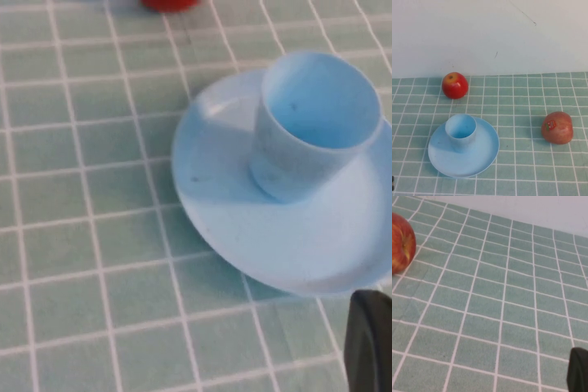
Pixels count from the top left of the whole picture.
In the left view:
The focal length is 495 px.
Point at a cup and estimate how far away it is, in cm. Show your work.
Pixel: (312, 122)
Opposite edges: (250, 165), (360, 72)
Size in the image = sqrt((360 - 250)**2 + (165 - 72)**2) = 144 px
True size ~ 9.6 cm
Depth = focal length * true size / size in the image = 495 * 9.6 / 144 = 33.0 cm
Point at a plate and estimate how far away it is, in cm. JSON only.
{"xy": [345, 238], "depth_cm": 35.9}
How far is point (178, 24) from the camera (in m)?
0.43
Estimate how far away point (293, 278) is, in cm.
33.7
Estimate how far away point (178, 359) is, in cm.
30.5
